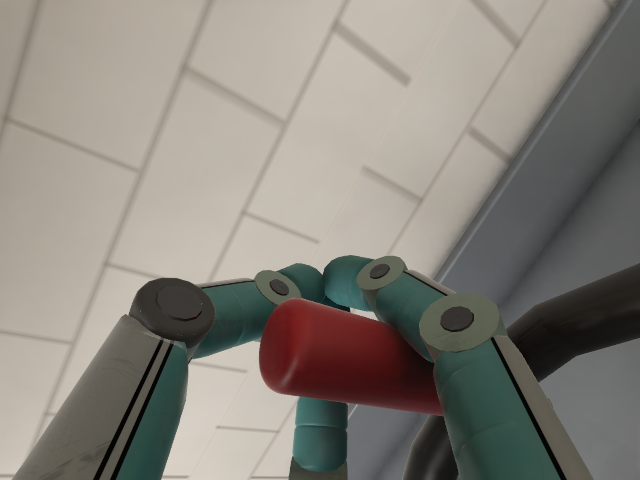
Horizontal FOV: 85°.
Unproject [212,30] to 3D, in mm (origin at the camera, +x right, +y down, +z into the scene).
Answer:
(-67, -131, 219)

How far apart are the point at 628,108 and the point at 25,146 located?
1.666 feet

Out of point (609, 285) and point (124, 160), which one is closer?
point (609, 285)

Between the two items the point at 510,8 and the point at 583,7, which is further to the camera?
the point at 583,7

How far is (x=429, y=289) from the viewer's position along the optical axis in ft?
0.298

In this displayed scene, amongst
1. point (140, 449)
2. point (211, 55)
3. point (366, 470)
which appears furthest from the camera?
point (366, 470)

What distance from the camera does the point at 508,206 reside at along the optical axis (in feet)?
1.143

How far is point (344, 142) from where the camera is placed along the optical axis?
0.278 m

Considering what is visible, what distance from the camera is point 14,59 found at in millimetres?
195

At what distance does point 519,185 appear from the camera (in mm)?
341

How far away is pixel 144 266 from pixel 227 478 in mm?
289

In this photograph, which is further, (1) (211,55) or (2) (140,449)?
(1) (211,55)

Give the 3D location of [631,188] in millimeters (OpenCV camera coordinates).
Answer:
(307, -51, 344)

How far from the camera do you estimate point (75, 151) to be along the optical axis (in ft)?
0.728

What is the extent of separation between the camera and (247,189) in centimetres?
26.8

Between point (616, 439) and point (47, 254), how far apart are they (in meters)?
0.468

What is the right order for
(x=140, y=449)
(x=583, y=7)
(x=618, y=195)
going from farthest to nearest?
(x=618, y=195), (x=583, y=7), (x=140, y=449)

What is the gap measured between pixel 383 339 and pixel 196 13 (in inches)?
8.85

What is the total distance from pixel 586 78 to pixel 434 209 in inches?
6.87

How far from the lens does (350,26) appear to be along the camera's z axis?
0.800ft

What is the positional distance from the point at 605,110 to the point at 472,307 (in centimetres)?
38.1

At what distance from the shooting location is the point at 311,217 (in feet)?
0.973

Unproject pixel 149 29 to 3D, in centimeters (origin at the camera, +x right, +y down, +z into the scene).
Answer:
(-10.2, -12.6, 20.8)
